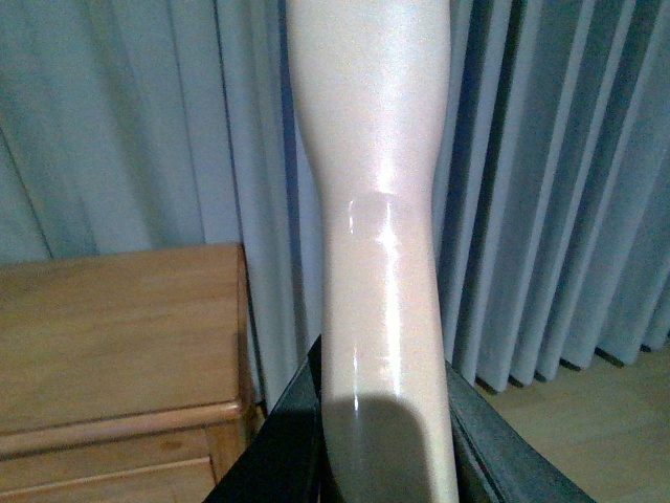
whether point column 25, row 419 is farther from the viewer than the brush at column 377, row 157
Yes
